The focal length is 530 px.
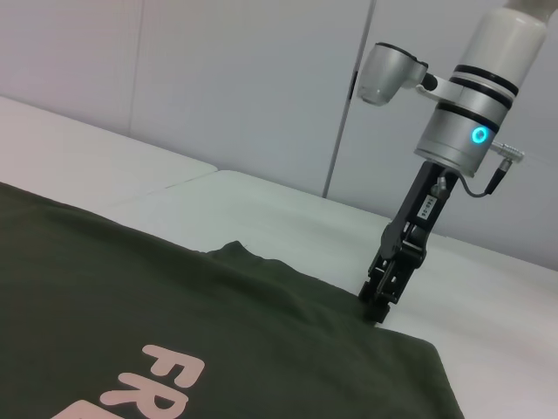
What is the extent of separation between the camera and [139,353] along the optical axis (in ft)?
1.236

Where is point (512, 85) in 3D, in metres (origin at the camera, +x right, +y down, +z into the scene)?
(0.188, -0.100, 0.421)

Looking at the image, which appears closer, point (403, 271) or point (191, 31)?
point (403, 271)

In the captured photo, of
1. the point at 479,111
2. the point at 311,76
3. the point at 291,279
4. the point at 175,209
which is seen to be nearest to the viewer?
the point at 479,111

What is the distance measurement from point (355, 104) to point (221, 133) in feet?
0.776

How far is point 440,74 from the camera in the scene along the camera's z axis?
76.1cm

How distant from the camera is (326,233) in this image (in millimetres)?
705

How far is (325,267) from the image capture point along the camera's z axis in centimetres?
59.6

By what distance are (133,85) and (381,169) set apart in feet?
1.510

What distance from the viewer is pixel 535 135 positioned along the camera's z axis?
0.737 meters

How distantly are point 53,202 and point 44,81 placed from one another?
508 mm

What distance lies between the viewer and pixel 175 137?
94.3cm

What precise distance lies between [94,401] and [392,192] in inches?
23.68

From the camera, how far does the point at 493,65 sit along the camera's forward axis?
1.375 feet

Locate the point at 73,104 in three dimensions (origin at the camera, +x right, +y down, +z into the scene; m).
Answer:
(-0.373, -0.203, 1.001)

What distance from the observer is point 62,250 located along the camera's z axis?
498 mm

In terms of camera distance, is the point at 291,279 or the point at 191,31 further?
the point at 191,31

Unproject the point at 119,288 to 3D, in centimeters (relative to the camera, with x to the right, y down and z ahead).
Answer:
(-13.0, 6.4, 45.3)

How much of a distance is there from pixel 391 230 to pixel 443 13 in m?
0.410

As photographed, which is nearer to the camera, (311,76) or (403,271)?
(403,271)

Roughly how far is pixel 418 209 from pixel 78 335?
0.283 metres

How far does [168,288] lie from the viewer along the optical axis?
46.8cm

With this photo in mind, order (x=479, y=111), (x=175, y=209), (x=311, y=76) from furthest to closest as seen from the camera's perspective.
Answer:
(x=311, y=76)
(x=175, y=209)
(x=479, y=111)
